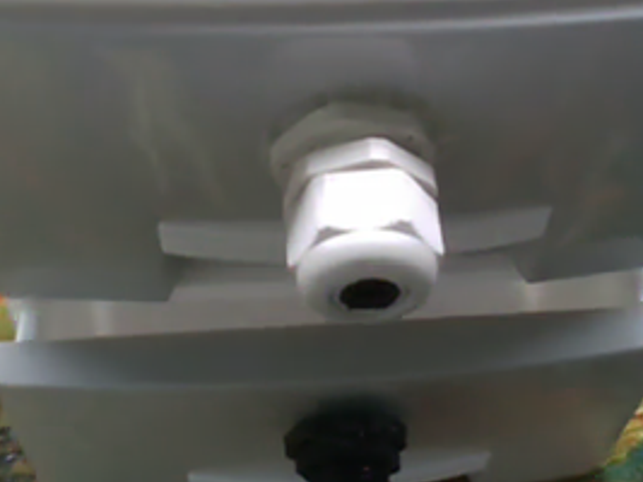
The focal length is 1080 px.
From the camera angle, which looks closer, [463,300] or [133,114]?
[133,114]

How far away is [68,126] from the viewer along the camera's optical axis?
0.191 m

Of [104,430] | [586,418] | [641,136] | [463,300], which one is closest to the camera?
[641,136]

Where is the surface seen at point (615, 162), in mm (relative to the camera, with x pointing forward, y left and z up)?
(208, -57, 15)

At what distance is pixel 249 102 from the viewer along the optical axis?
7.31 inches

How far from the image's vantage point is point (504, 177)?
0.676ft

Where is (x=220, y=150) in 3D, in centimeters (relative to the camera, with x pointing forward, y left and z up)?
(19.5, 1.8, 1.6)

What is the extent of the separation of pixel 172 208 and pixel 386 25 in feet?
0.195

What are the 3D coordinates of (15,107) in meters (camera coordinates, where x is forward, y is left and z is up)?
(0.188, 0.052, 0.023)

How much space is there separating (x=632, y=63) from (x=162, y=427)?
144 mm

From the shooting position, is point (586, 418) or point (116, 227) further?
point (586, 418)

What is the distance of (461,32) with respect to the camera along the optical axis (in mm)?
176

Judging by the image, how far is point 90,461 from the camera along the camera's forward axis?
28.2 cm

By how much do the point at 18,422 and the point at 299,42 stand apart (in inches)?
5.27

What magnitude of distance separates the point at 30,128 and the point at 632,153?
111 millimetres

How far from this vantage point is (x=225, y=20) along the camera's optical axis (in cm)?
17.3

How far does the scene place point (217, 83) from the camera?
7.17 inches

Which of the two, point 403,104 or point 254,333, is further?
point 254,333

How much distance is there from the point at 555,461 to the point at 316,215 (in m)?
0.166

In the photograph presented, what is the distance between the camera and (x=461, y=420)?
0.913ft

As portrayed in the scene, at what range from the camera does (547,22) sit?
0.576 ft

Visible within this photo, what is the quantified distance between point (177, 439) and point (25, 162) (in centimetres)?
9.9

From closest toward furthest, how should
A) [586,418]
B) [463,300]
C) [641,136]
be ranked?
[641,136] < [463,300] < [586,418]
